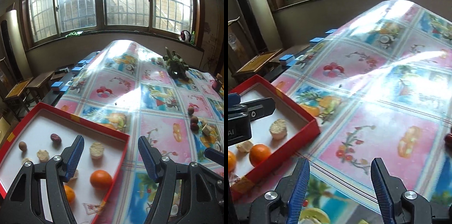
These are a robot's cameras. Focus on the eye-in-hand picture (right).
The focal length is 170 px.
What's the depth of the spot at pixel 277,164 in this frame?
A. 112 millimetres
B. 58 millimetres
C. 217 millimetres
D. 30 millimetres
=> C. 217 millimetres
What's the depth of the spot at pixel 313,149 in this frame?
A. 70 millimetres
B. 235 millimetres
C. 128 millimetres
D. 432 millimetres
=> B. 235 millimetres
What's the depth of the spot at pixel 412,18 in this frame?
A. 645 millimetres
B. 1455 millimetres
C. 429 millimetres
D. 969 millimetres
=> C. 429 millimetres
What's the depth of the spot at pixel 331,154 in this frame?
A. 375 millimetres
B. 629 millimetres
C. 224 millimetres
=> C. 224 millimetres
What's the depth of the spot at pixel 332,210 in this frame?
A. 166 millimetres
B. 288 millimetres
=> A. 166 millimetres
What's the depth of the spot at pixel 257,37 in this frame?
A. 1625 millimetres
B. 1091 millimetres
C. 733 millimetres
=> A. 1625 millimetres
